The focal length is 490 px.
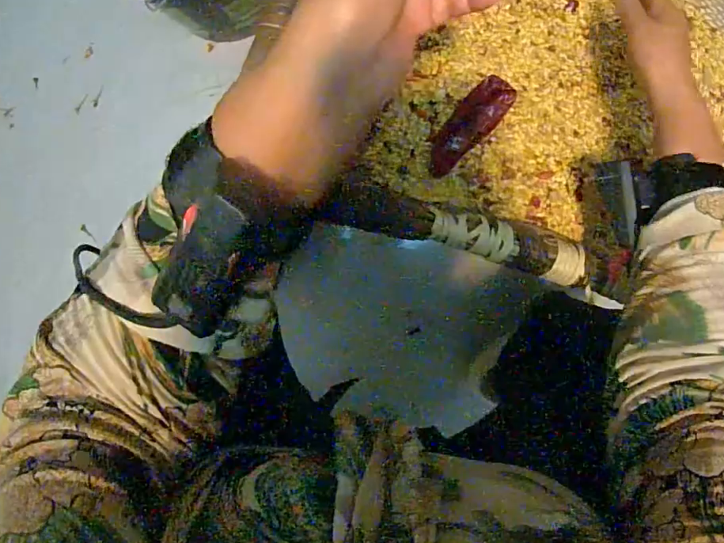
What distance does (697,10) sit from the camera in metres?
0.40

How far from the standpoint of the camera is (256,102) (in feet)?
0.62

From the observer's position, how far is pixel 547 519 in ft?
0.71

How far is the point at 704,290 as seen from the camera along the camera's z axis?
25.5cm

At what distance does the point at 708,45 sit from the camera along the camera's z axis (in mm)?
387

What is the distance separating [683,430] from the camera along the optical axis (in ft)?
0.73

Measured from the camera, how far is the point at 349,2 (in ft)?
0.59

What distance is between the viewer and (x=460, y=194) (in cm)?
43.1

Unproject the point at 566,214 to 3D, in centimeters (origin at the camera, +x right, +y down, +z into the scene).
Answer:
(18.6, -5.2, 41.7)

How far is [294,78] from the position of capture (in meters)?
0.18
